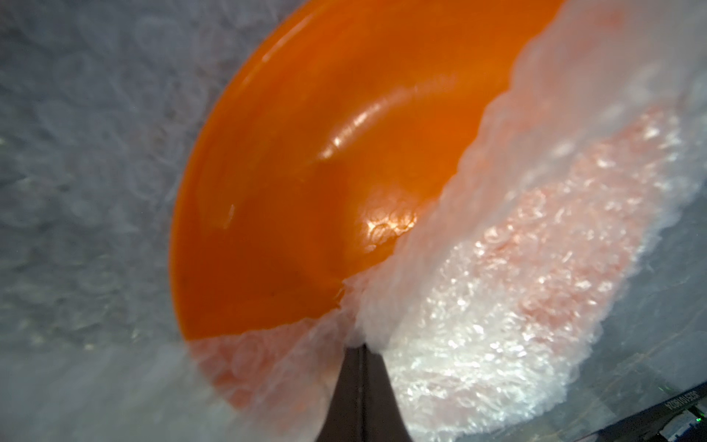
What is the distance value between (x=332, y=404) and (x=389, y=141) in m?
0.070

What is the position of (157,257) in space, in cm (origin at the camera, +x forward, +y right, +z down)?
(7.4, -5.9, 1.1)

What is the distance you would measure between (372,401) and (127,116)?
92mm

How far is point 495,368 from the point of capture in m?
0.115

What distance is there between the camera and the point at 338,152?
0.072 meters

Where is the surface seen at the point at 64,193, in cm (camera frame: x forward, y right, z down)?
(6.3, -7.4, -0.6)

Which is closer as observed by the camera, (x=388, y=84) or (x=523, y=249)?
(x=388, y=84)

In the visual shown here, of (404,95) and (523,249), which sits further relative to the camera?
(523,249)

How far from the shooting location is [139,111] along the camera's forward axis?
61mm

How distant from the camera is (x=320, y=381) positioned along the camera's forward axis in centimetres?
8.9

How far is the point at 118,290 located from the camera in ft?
0.245

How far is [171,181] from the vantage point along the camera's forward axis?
2.66 inches

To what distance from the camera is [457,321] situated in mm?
101

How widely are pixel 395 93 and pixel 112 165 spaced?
0.249 ft

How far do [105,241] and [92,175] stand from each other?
1.8cm

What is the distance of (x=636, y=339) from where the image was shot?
0.173 metres

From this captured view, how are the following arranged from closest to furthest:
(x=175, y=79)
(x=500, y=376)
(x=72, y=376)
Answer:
(x=175, y=79) < (x=72, y=376) < (x=500, y=376)
